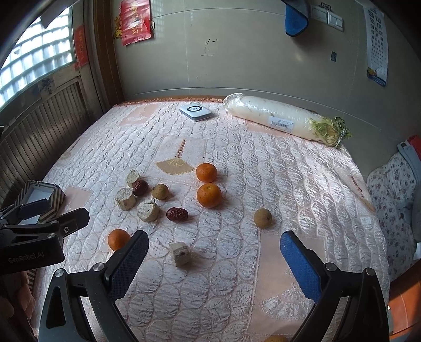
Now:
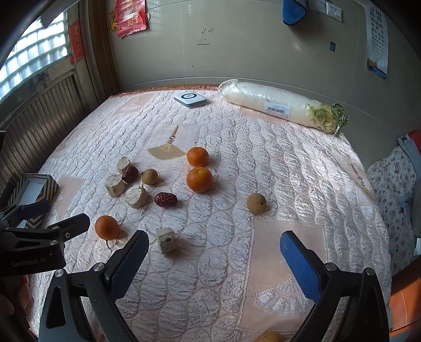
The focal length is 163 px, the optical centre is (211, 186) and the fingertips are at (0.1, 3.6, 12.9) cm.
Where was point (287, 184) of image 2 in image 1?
[291, 199]
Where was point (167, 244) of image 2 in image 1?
[181, 258]
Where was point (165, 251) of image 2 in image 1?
[179, 264]
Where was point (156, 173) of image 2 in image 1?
[167, 188]
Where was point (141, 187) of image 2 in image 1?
[152, 202]
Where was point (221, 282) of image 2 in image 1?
[231, 292]
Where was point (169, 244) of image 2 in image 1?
[182, 258]
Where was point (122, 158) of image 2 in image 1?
[131, 172]
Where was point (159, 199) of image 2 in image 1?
[171, 214]
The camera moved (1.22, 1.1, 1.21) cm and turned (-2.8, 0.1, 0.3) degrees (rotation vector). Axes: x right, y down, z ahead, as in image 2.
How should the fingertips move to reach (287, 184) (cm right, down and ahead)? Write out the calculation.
Same point in image 1: (291, 199)
Lens distortion: small
With the camera's turn undone = (291, 199) rotated by (2.8, -0.1, -0.3) degrees = (290, 191)
Disparity in y = 191 - 184 = 7 px, too small to triangulate
Estimated depth ≈ 22.4 cm
Right of the camera ≈ 11.3 cm
Down from the camera ≈ -0.3 cm
From the fingertips = (right, down, depth) - fingertips = (11.3, -0.3, 22.4) - (0.1, 3.6, 12.9) = (11.2, -3.9, 9.5) cm
Between the fingers? no
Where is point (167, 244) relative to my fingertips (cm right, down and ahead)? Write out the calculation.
Same point in image 1: (181, 258)
Lens distortion: small
With the camera's turn undone = (181, 258) rotated by (2.8, -0.1, -0.3) degrees = (182, 249)
Disparity in x = 182 - 167 = 15 px
Pixels from centre = 182 - 211 = -29 px
Depth = (focal length * move right - pixels from centre * move ahead) / disparity = (163 * 1.22 - (-29) * 1.21) / 15 = (198.86 - (-35.09)) / 15 = 233.95 / 15 = 15.6 cm
Right of the camera ≈ -4.6 cm
Down from the camera ≈ 6.0 cm
From the fingertips = (right, down, depth) - fingertips = (-4.6, 6.0, 15.6) - (0.1, 3.6, 12.9) = (-4.7, 2.4, 2.7) cm
Between the fingers? no
